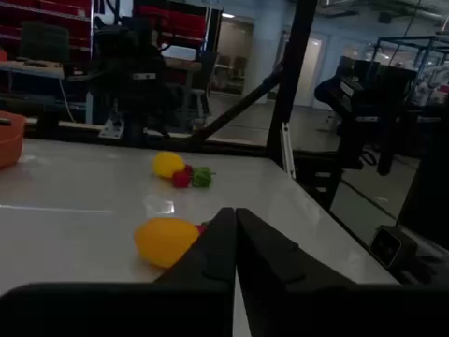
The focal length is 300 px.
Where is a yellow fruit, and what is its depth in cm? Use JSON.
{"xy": [166, 235], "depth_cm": 34.4}
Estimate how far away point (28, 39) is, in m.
3.017
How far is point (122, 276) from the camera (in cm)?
33.9
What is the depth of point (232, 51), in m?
3.853
